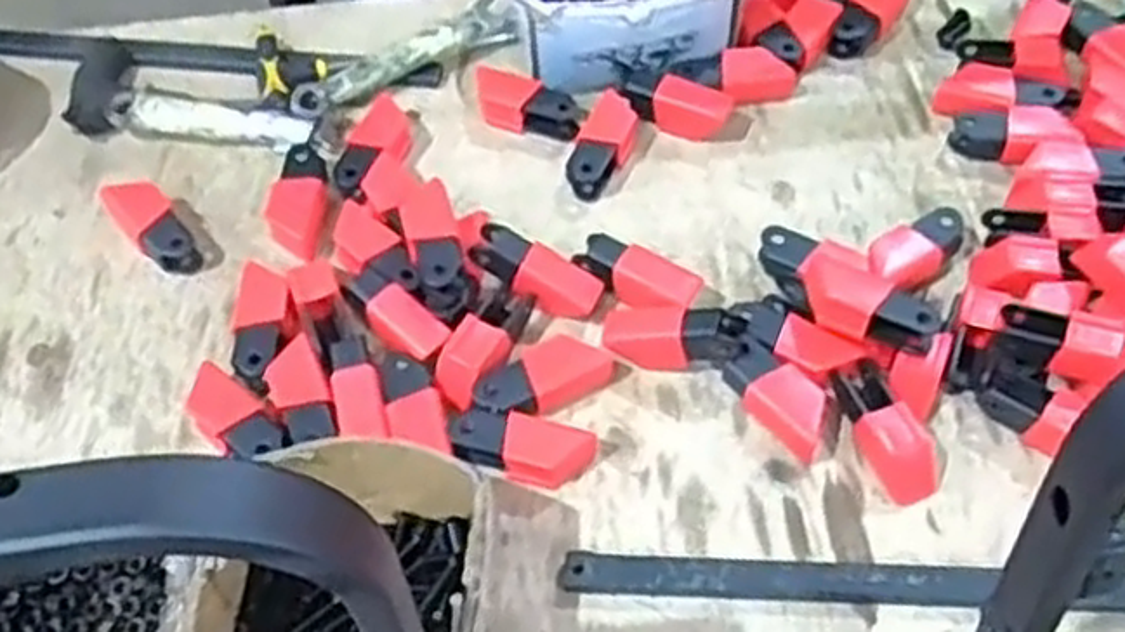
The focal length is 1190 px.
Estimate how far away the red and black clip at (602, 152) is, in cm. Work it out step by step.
Endpoints: (627, 99), (577, 198)
Actual span: about 7.9 cm
Apparent span = sqrt((627 - 577)^2 + (198 - 99)^2) = 111 px
Depth = focal length * actual span / apparent span = 1190 * 7.9 / 111 = 84.7 cm
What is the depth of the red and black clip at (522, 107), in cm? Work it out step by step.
Endpoints: (476, 88), (583, 118)
Actual span: about 8.1 cm
Apparent span = sqrt((583 - 476)^2 + (118 - 88)^2) = 111 px
Depth = focal length * actual span / apparent span = 1190 * 8.1 / 111 = 86.8 cm
